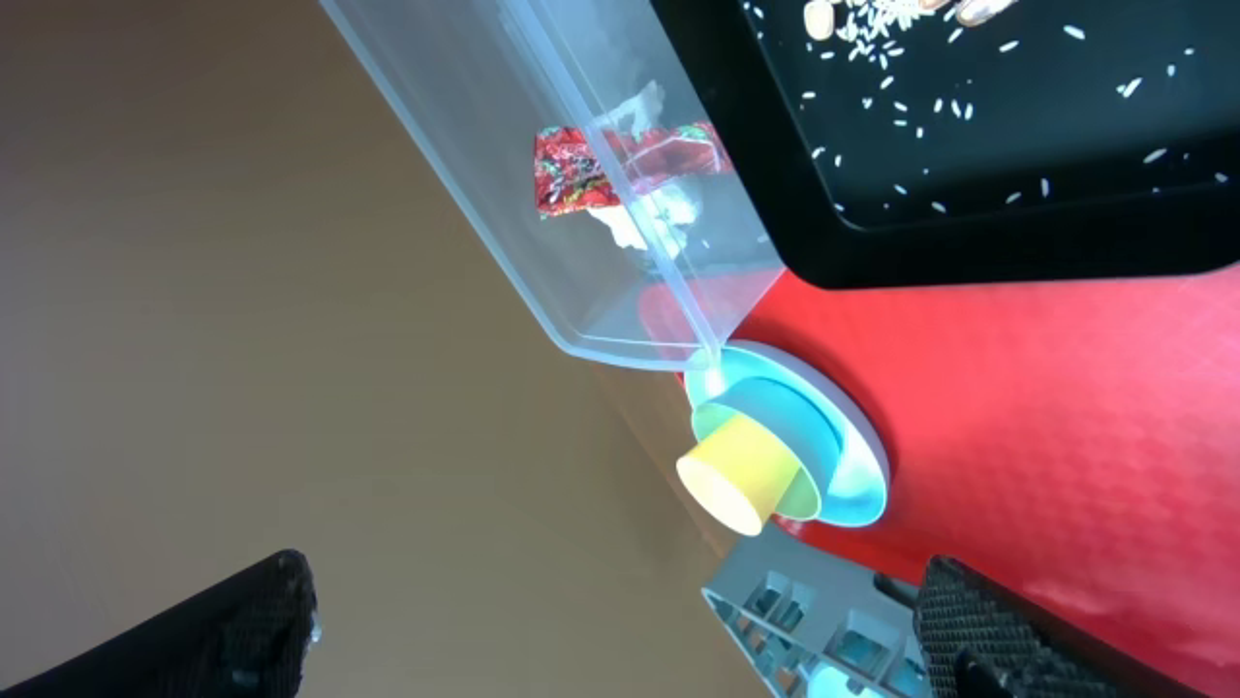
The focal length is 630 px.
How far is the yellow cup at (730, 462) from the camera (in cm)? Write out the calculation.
Real size ≈ 6.7 cm
Opposite edges: (706, 438), (775, 507)
Apparent size = √((775 − 706)² + (507 − 438)²) = 98 px
Distance from the camera = focal length × real size / apparent size = 630 × 6.7 / 98 = 43.1 cm
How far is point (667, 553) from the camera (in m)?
0.817
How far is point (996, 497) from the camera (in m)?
0.383
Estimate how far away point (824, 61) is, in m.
0.281
